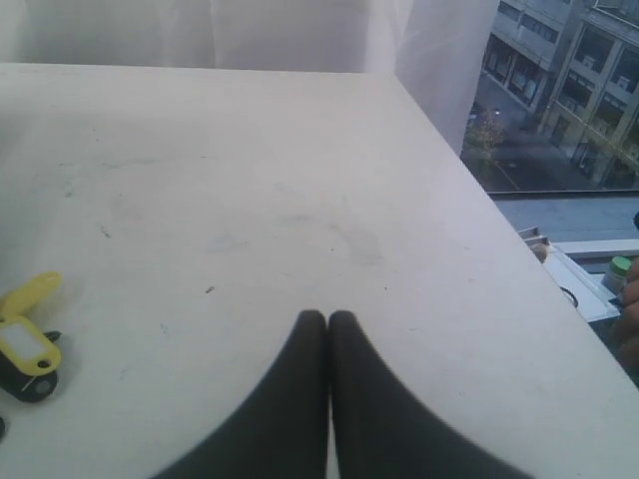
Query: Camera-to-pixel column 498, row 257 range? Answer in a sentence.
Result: The camera is separated from pixel column 498, row 257 by 397 mm.
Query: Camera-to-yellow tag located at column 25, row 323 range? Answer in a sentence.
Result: The camera is separated from the yellow tag located at column 25, row 323 by 288 mm.
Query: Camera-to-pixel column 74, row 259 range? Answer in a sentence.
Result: The camera is separated from pixel column 74, row 259 by 360 mm.
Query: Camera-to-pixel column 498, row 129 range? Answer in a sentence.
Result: The camera is separated from pixel column 498, row 129 by 2213 mm.
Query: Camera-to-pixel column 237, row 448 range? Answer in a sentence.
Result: The camera is separated from pixel column 237, row 448 by 66 mm.
